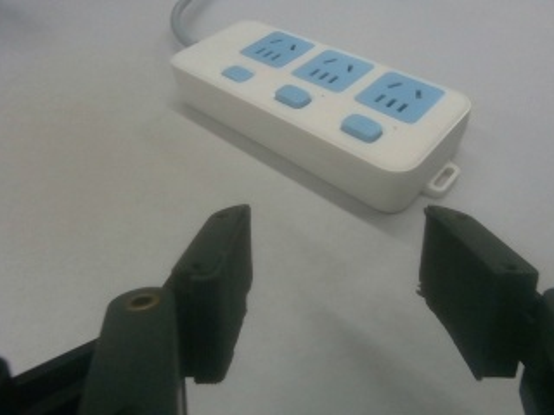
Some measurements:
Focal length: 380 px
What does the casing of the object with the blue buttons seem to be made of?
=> White plastic
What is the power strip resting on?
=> The power strip is resting on a plain, pale surface.
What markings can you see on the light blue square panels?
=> Dark socket slots
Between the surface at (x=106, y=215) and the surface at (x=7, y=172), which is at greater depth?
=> The surface at (x=7, y=172).
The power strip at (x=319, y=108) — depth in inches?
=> 7.2 inches.
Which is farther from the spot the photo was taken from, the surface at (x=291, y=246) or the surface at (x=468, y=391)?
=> The surface at (x=291, y=246).
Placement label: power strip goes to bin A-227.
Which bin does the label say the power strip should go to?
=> The label says the power strip should go to bin A-227.
